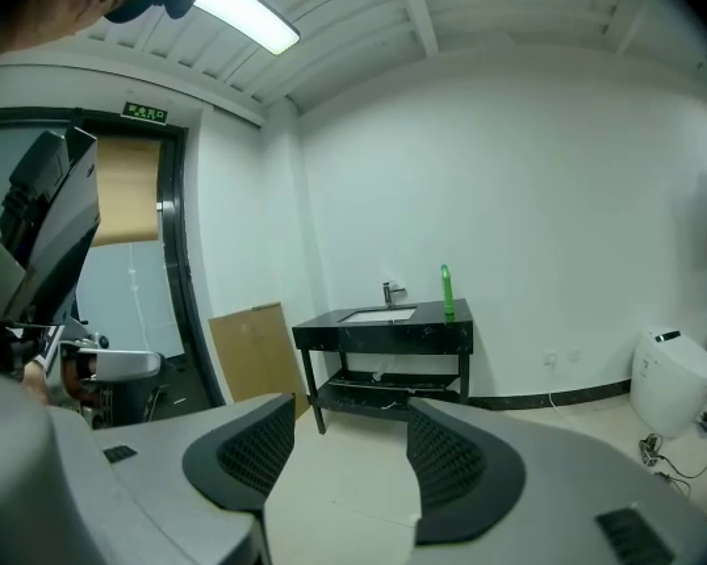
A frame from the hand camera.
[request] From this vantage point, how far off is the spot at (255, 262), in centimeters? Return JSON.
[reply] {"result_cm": 145.5}
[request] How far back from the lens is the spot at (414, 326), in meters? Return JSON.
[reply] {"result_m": 0.823}
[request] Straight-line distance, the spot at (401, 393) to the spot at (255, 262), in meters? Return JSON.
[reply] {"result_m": 1.390}
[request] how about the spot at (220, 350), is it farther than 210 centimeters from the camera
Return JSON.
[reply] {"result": false}
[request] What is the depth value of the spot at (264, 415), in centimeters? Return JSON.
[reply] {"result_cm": 6.5}
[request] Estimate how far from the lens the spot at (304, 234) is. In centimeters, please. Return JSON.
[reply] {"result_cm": 148.0}
